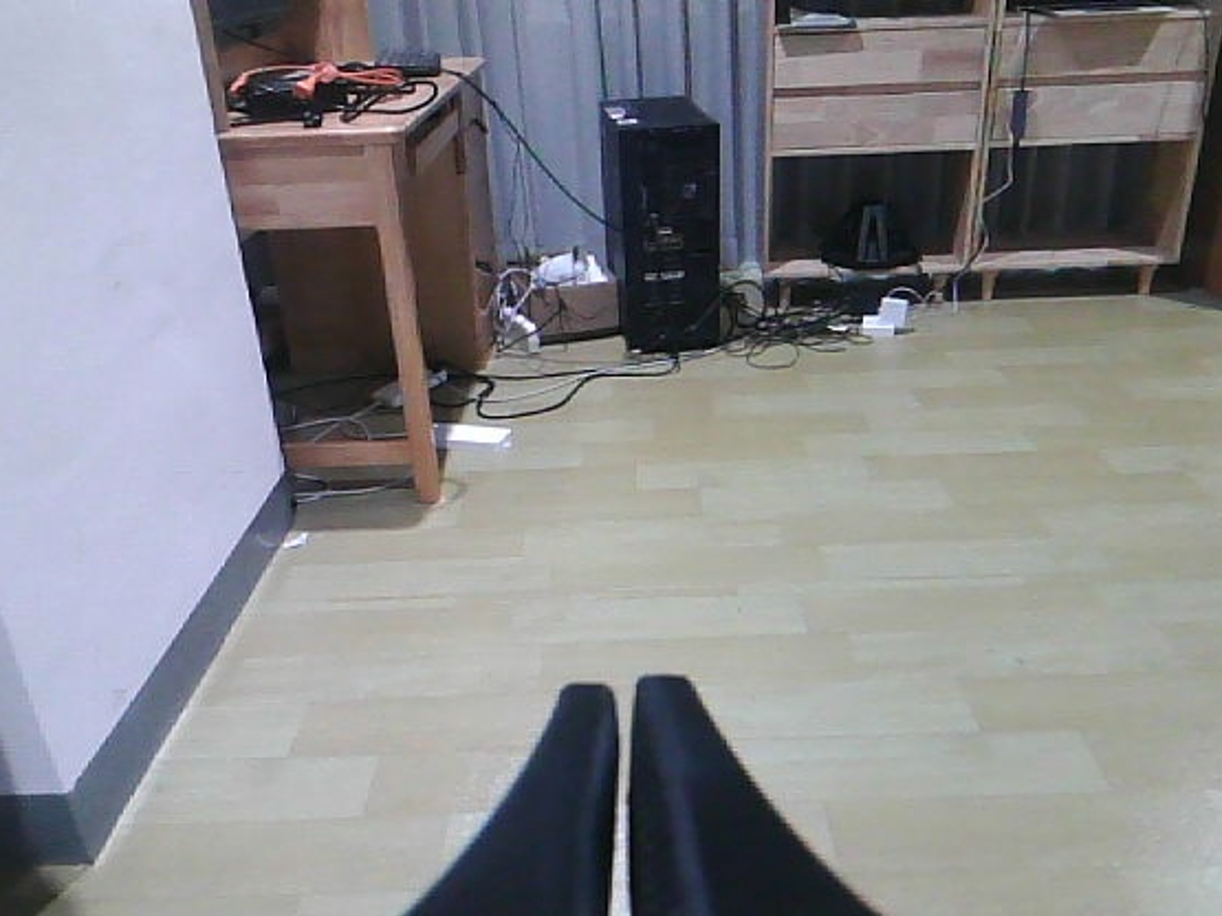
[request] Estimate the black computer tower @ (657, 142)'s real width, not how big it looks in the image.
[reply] 27.7 centimeters
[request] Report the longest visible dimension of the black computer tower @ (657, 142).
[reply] 67.8 centimeters
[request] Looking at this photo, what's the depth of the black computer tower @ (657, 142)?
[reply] 267.2 centimeters
